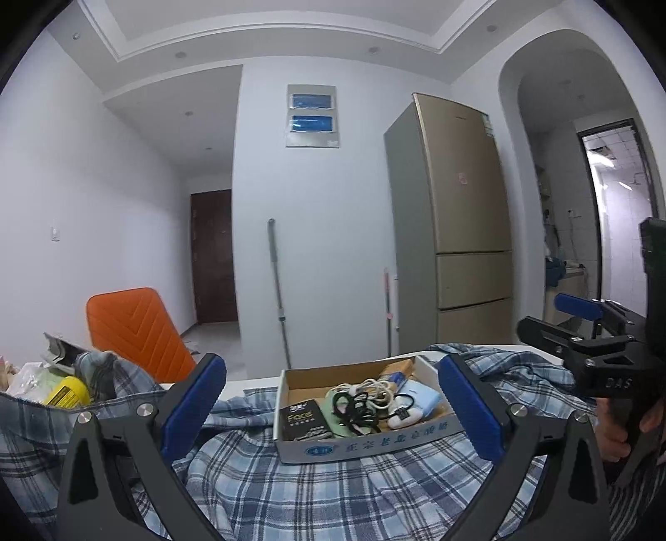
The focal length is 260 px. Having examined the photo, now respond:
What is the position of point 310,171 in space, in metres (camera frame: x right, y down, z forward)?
(-0.134, -0.648, 1.414)

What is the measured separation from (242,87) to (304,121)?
533 millimetres

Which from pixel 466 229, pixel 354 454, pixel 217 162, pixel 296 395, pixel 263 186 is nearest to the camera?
pixel 354 454

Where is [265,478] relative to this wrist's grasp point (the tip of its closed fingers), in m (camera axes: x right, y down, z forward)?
(-0.072, 0.177, 0.076)

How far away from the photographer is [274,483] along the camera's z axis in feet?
0.66

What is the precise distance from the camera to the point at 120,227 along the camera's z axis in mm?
1713

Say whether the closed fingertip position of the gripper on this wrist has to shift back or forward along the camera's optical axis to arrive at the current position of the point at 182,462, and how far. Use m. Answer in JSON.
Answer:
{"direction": "forward", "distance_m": 0.059}

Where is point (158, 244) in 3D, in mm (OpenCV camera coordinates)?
(-2141, -453, 2599)

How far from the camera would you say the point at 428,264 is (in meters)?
1.15

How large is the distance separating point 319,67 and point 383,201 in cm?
112.1

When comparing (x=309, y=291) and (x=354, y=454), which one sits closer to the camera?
(x=354, y=454)

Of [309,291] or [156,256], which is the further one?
[156,256]

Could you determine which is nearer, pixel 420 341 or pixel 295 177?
pixel 420 341

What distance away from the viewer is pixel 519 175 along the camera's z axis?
1211 mm

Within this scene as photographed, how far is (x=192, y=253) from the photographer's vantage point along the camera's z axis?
3696 millimetres

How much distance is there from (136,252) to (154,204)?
2.432 feet

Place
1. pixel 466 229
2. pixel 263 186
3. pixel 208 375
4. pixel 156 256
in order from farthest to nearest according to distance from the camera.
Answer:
pixel 156 256 > pixel 263 186 > pixel 466 229 > pixel 208 375

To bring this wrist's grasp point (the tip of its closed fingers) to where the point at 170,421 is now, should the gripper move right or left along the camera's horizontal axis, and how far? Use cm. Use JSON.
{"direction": "left", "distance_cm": 5.5}

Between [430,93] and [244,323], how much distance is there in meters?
2.18

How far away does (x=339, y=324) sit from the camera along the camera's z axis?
150.4 centimetres

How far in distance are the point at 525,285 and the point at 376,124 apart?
1.43 meters

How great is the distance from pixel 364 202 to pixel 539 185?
1.94 meters

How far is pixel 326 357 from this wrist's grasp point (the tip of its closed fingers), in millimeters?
1434

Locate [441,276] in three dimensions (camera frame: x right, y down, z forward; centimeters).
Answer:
(47.8, -1.7, 106.3)

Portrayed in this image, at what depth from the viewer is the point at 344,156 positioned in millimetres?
1443

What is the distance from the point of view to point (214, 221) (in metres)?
3.71

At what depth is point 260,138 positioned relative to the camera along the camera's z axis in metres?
1.34
